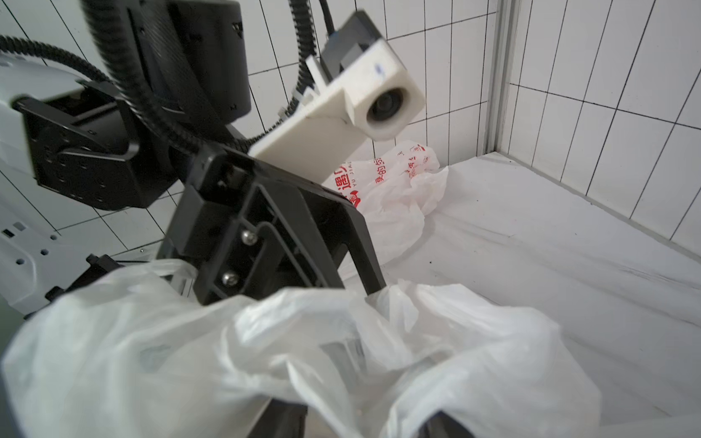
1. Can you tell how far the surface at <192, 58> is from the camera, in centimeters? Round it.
about 15 centimeters
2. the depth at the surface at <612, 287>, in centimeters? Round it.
about 34 centimeters
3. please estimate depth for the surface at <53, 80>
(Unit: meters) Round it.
about 0.20 meters
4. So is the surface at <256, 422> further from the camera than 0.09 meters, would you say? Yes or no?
no
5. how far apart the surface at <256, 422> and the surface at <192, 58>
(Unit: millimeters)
about 158 millimeters
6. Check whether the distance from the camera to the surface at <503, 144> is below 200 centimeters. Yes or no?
yes
